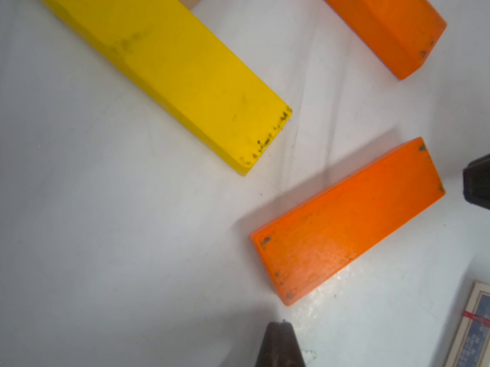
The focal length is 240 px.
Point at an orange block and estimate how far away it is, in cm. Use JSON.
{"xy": [346, 221], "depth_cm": 9.5}
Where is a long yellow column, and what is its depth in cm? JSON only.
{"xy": [179, 79], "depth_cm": 8.0}
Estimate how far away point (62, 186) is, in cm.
8.2
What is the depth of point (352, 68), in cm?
11.5
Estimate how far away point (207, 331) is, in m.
0.093
